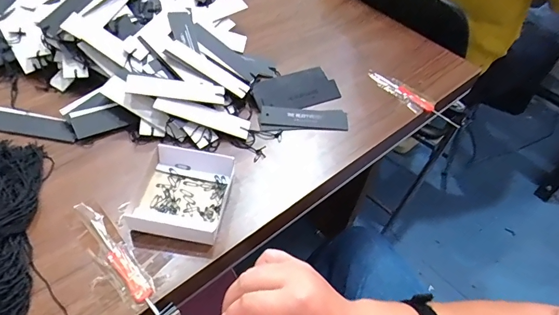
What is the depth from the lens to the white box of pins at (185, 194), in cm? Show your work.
Opposite edges: (124, 212), (218, 230)
True size across the view ≈ 11.1 cm
Size in pixels = sqrt((218 - 124)^2 + (230 - 212)^2) = 96 px
Focal length ≈ 380 px
Distance from the camera = focal length * true size / size in pixels = 380 * 11.1 / 96 = 43.9 cm
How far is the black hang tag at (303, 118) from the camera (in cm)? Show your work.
Opposite edges: (259, 115), (347, 121)
True size across the view ≈ 12.8 cm
Size in pixels = sqrt((347 - 259)^2 + (121 - 115)^2) = 88 px
Distance from the camera = focal length * true size / size in pixels = 380 * 12.8 / 88 = 55.3 cm
